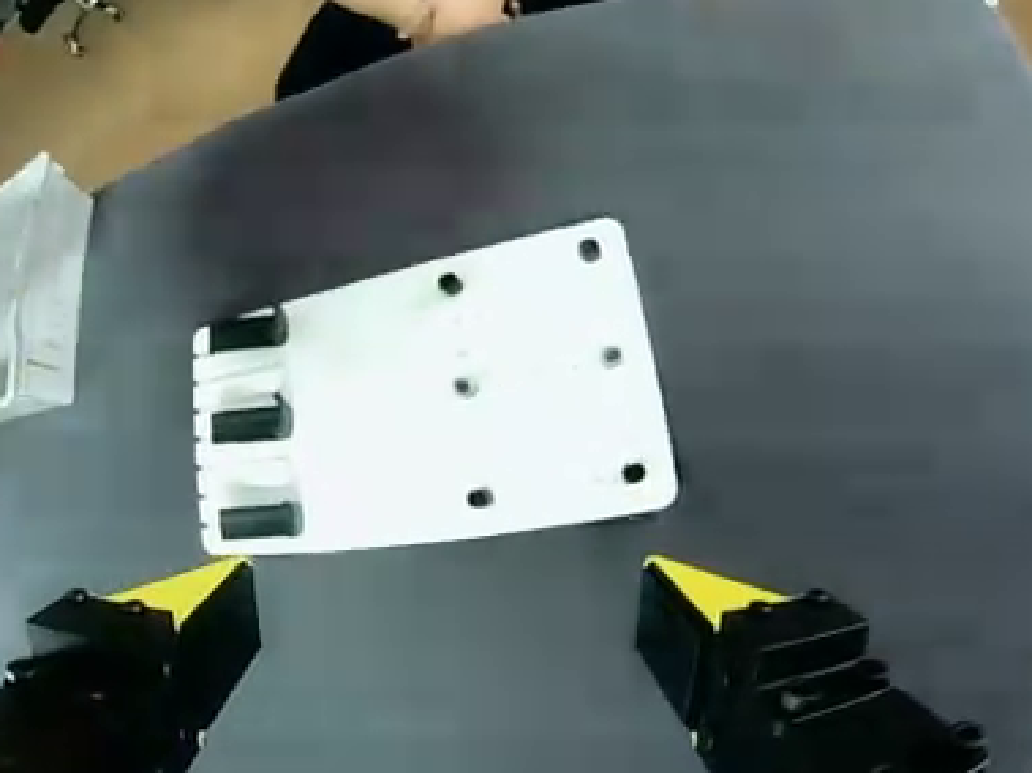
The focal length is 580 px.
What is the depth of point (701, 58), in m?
0.319
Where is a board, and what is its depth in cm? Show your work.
Pixel: (445, 390)
Endpoints: (390, 272), (448, 541)
Size in the image = √((448 - 390)² + (541 - 272)²) = 275 px
Physical size ≈ 16.1 cm
Depth = focal length · physical size / size in the image = 580 · 16.1 / 275 = 34.0 cm
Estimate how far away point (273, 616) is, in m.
0.333
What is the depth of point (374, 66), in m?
0.400
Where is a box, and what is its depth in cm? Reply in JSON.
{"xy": [31, 289], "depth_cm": 39.6}
